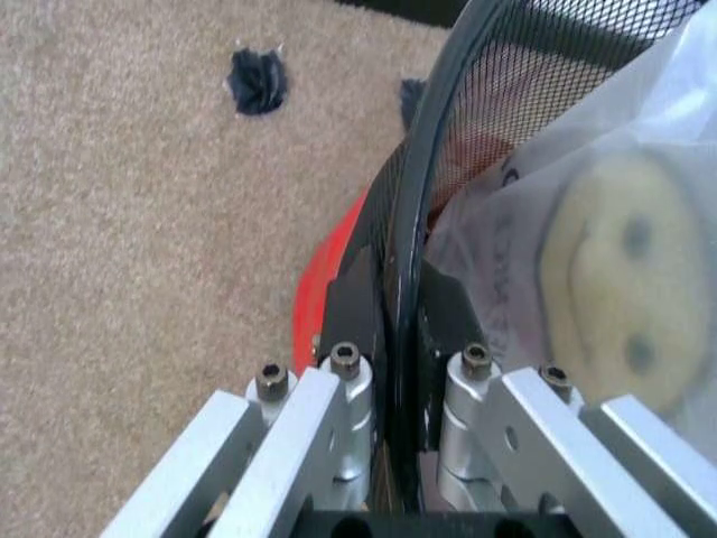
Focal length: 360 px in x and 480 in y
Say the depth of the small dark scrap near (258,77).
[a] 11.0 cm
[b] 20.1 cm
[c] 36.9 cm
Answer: c
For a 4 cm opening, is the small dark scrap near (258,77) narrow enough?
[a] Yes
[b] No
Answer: b
